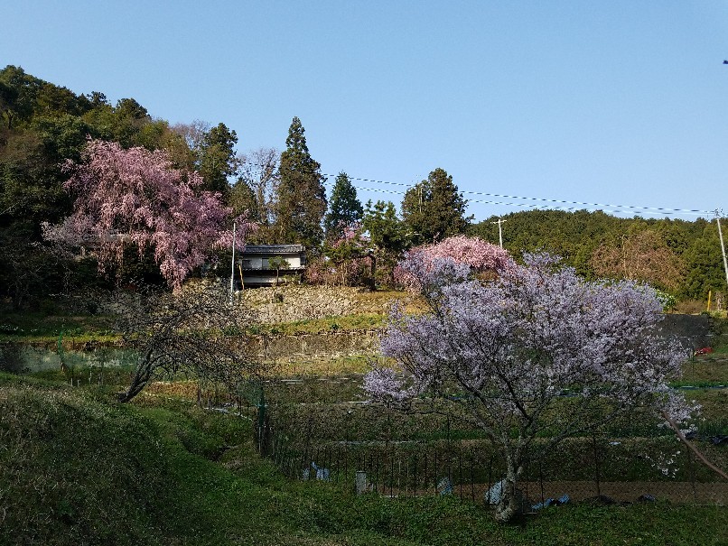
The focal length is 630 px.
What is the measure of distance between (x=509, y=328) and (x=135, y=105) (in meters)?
47.6

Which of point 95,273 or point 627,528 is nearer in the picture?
point 627,528

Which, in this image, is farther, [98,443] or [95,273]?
[95,273]

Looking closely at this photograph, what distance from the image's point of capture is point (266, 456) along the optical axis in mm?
12250

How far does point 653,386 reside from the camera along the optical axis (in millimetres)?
10117

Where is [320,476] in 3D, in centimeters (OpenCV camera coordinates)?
(-79, 366, 1135)

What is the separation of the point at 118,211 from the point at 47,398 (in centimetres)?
2451

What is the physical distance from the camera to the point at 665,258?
43438 millimetres

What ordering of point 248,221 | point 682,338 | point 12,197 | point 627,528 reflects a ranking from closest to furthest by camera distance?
point 627,528
point 682,338
point 12,197
point 248,221

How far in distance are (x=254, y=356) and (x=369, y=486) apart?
12152 mm

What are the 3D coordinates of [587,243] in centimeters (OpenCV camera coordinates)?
(1793, -239, 5050)

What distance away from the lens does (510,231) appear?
6719 centimetres

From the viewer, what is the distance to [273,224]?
45.2 meters

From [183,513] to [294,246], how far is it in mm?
30344

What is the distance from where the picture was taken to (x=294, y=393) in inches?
710

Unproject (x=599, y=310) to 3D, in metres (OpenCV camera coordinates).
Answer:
(3.78, 0.61, 10.12)

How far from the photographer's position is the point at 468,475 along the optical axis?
1204 cm

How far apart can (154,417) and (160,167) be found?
73.5 ft

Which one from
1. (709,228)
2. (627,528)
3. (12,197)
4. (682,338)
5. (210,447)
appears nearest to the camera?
(627,528)

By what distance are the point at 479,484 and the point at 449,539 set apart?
2787mm

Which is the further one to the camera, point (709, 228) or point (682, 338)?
point (709, 228)

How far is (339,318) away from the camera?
1189 inches

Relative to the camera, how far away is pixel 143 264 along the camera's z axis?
3238cm
